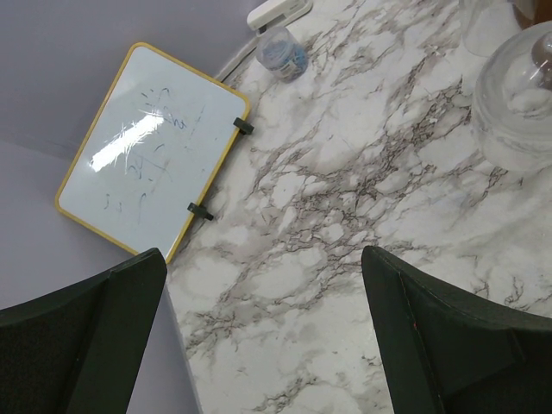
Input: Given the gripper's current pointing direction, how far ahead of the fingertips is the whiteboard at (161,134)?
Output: Something like 13.7 in.
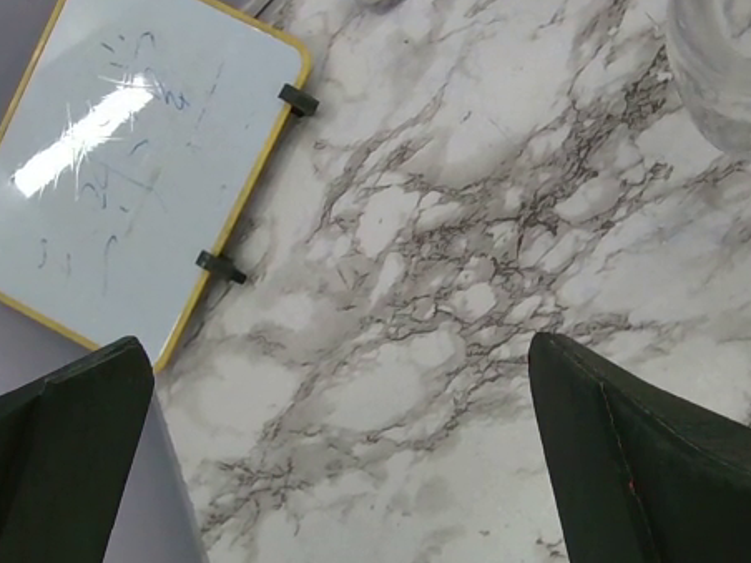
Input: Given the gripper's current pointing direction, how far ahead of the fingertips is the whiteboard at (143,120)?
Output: Something like 13.7 in.
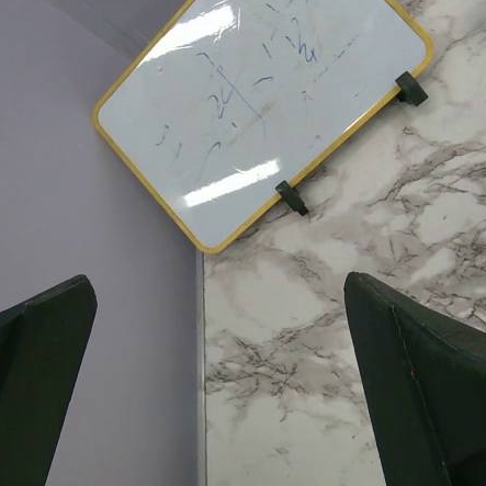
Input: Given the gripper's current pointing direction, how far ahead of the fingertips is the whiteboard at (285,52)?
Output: Something like 12.4 in.
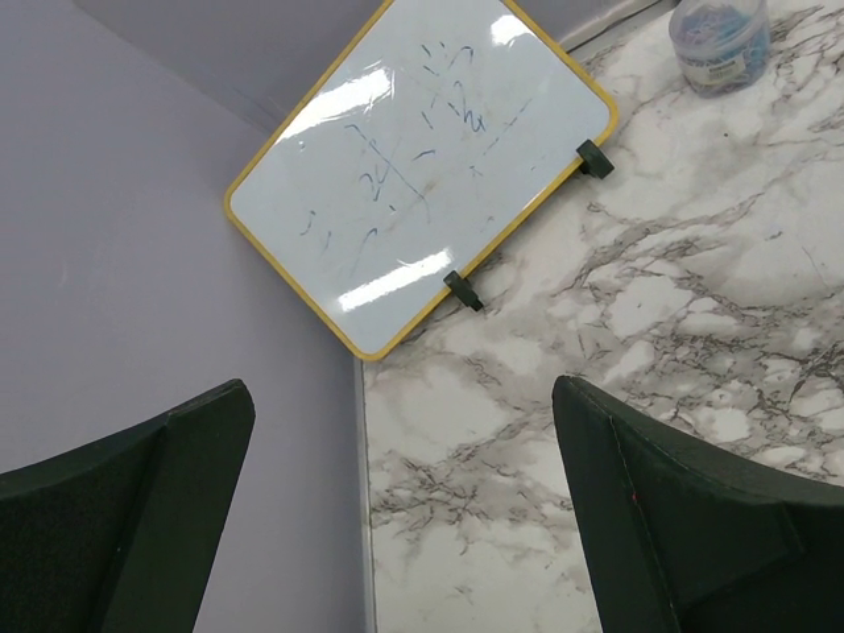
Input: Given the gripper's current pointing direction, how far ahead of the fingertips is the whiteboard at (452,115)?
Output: Something like 12.8 in.
